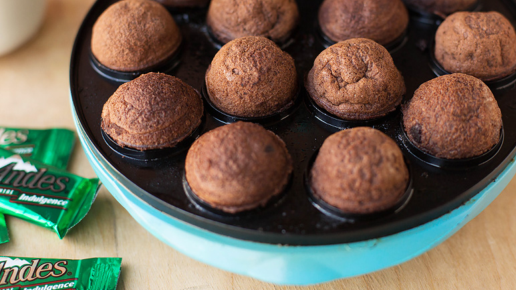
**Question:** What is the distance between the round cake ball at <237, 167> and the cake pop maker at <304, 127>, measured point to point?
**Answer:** I get 5.1 cm.

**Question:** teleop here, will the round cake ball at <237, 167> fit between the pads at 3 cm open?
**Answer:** no

